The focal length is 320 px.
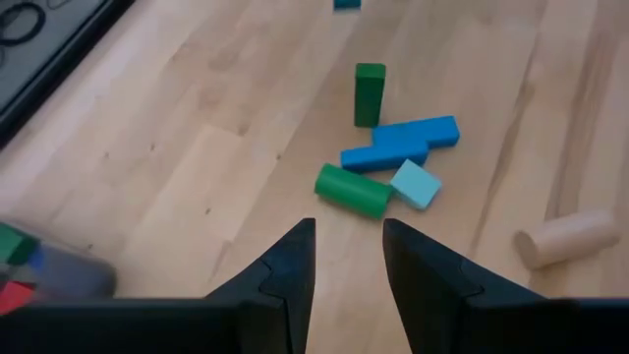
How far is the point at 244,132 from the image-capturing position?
12.97 inches

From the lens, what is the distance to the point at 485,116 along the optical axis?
0.31 m

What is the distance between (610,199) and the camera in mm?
264

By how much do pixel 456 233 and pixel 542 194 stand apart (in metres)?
0.08

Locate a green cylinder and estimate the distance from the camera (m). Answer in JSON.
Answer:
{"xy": [353, 189], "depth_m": 0.266}

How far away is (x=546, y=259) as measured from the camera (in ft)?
0.76

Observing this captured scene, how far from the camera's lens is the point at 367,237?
275 mm

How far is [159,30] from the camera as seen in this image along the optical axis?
402 mm

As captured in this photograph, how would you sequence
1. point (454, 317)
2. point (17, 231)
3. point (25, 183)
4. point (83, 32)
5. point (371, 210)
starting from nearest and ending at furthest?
point (454, 317), point (371, 210), point (17, 231), point (25, 183), point (83, 32)

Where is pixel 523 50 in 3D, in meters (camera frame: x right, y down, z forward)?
(0.216, -0.136, 0.330)

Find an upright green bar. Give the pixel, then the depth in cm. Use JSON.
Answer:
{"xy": [370, 93], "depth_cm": 26.7}

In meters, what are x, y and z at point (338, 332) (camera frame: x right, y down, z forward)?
(0.017, 0.119, 0.249)

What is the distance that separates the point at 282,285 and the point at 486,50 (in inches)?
14.42

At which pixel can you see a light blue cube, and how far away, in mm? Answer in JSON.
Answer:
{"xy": [416, 185], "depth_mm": 270}

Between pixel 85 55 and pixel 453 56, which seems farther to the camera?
pixel 85 55

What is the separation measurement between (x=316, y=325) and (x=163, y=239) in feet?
0.53

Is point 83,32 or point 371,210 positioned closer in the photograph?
point 371,210

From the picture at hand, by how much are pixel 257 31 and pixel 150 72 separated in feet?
0.45

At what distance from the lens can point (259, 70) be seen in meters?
0.36

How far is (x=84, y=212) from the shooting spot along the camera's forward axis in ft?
1.03
